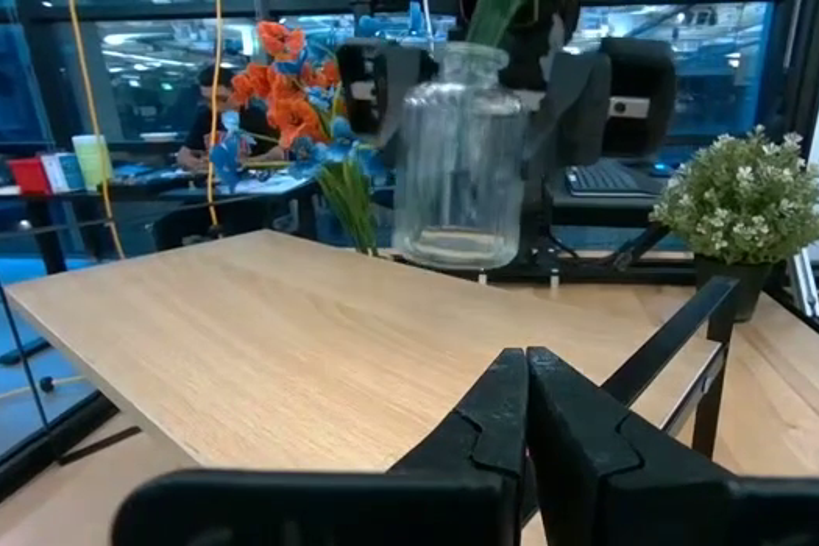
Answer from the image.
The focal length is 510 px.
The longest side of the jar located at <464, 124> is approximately 10 centimeters.
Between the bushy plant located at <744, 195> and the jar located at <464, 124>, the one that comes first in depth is the jar.
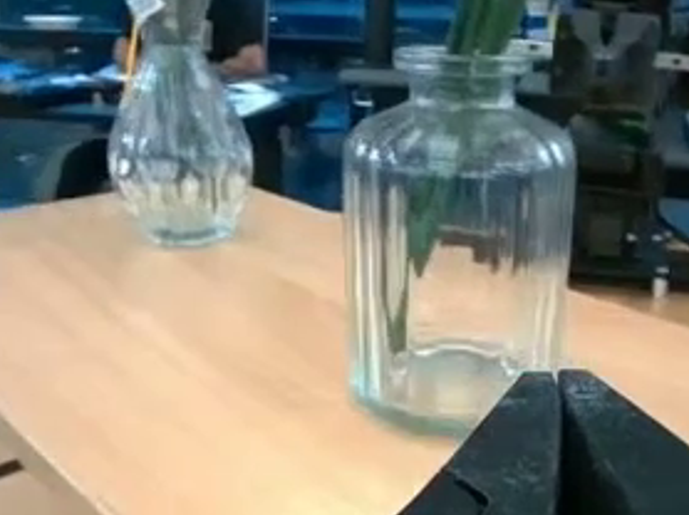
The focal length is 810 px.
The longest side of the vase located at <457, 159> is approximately 10 centimeters.
